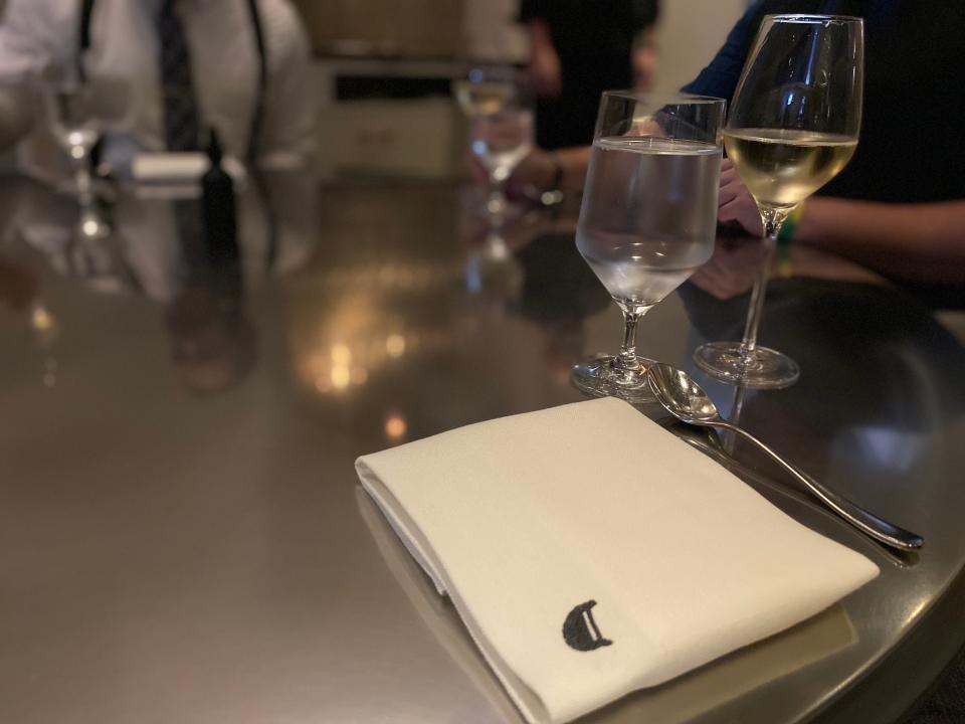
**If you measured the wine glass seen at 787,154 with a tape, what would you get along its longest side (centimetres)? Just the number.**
22

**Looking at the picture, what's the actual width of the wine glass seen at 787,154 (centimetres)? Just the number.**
7

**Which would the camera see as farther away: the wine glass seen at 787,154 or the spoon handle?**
wine glass

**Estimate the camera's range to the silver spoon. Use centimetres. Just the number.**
65

